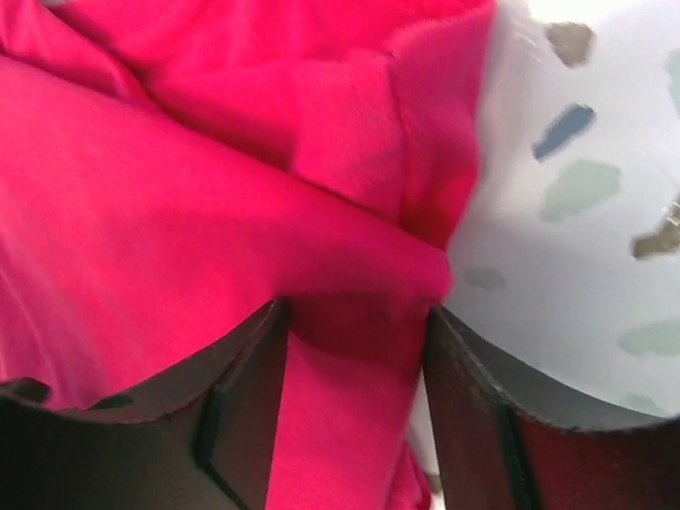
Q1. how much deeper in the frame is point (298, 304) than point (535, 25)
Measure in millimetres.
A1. Approximately 31 mm.

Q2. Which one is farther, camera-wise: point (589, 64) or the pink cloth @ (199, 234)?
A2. The pink cloth @ (199, 234).

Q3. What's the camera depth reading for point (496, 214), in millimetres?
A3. Approximately 129 mm.

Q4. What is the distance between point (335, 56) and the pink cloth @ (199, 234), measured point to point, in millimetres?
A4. Approximately 64 mm.

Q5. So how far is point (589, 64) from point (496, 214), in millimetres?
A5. Approximately 42 mm.

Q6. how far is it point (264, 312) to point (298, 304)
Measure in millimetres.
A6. Approximately 12 mm.

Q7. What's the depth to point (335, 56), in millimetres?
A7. Approximately 130 mm.

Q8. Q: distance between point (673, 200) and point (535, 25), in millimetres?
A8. Approximately 51 mm.

